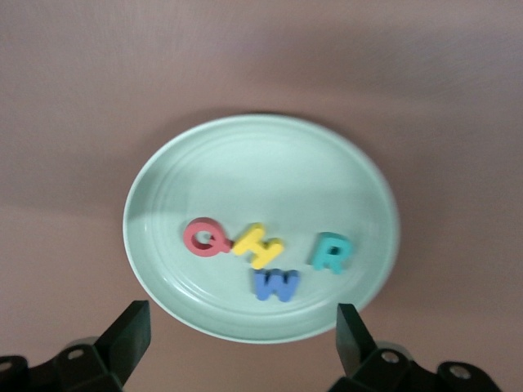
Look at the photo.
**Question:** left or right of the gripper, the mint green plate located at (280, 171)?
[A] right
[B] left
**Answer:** [A]

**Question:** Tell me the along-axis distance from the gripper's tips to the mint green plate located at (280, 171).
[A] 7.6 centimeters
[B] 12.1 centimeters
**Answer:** [A]

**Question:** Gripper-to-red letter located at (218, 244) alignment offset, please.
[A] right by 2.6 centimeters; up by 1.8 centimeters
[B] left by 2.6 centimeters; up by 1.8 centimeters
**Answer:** [B]

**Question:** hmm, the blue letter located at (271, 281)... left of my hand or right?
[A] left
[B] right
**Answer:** [B]

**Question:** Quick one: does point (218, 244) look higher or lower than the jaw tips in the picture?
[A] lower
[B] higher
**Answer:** [B]

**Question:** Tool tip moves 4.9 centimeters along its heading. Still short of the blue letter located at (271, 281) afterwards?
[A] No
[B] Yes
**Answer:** [B]

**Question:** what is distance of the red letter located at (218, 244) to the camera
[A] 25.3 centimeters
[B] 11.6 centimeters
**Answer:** [A]

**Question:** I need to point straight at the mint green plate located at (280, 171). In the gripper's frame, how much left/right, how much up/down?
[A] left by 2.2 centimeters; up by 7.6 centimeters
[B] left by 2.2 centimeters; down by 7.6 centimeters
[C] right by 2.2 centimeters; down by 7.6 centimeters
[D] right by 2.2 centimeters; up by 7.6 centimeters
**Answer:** [D]

